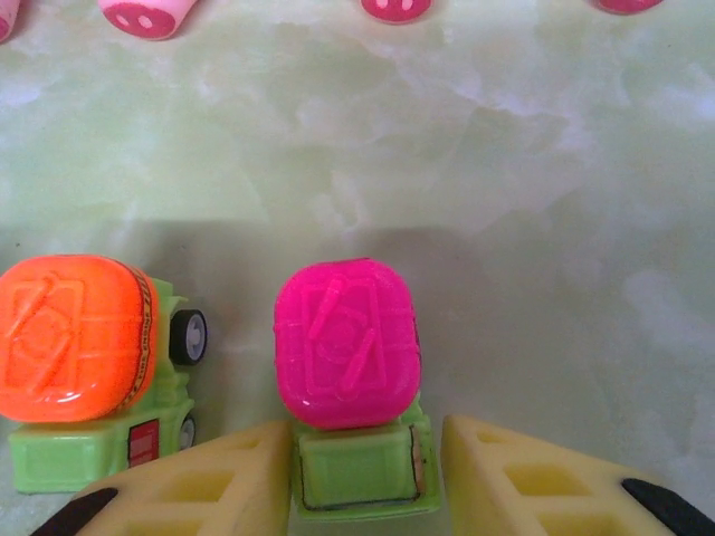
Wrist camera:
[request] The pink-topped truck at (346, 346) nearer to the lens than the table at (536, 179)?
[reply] yep
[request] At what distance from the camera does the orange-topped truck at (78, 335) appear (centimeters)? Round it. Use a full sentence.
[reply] The distance between the lens and the orange-topped truck at (78, 335) is 7 cm.
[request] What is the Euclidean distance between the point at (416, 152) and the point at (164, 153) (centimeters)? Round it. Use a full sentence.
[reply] A string stretched from the point at (416, 152) to the point at (164, 153) would measure 7 cm.
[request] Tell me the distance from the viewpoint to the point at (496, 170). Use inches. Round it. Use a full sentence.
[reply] The distance between the lens and the point at (496, 170) is 4 in.
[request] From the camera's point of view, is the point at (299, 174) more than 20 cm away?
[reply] nope
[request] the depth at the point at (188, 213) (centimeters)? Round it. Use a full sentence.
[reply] From the viewpoint of this photo, the point at (188, 213) is 11 cm away.
